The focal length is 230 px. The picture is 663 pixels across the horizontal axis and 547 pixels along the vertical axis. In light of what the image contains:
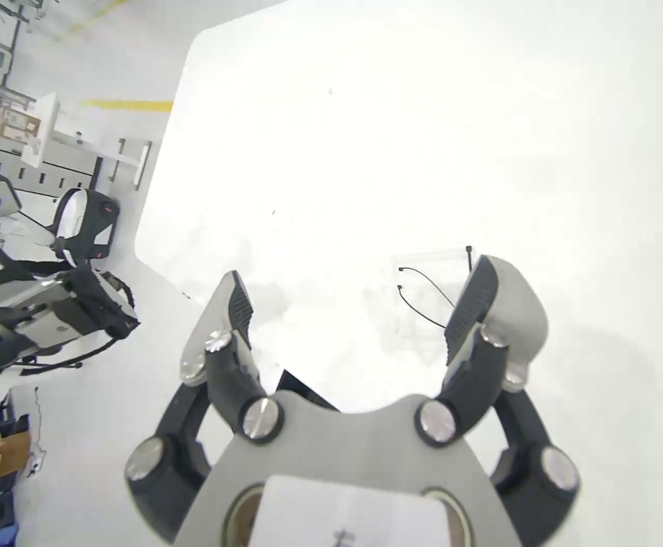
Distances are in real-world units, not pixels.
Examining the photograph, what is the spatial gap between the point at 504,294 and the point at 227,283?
11.0cm

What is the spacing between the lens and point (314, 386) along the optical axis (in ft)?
0.997

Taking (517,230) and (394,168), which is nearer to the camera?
(517,230)

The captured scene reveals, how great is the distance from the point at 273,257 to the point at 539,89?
37.7 cm

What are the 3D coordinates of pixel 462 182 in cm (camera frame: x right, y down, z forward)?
(12.0, -8.0, 24.8)

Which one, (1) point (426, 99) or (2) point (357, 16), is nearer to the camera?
(1) point (426, 99)

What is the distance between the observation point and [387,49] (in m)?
0.313

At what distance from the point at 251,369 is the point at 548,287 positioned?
0.798 ft

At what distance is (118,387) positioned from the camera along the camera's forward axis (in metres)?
2.046

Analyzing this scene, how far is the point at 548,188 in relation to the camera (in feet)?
0.697

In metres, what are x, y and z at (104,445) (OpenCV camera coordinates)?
(-2.190, 1.683, 2.036)

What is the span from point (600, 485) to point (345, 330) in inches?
9.63

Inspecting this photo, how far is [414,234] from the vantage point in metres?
0.266

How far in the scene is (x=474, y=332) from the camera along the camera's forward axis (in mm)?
75

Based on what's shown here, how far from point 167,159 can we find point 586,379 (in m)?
0.834

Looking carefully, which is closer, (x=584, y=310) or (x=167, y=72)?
(x=584, y=310)

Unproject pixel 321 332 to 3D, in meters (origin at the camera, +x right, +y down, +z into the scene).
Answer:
(-0.040, 0.103, 0.309)

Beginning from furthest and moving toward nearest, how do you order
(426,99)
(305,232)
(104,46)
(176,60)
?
(104,46)
(176,60)
(305,232)
(426,99)

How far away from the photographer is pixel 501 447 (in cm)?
20.5

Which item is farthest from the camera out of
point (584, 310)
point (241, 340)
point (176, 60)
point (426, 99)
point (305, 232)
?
point (176, 60)

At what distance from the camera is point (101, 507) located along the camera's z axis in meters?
1.951

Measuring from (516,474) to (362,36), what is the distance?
1.526 feet

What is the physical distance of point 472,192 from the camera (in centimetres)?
24.2
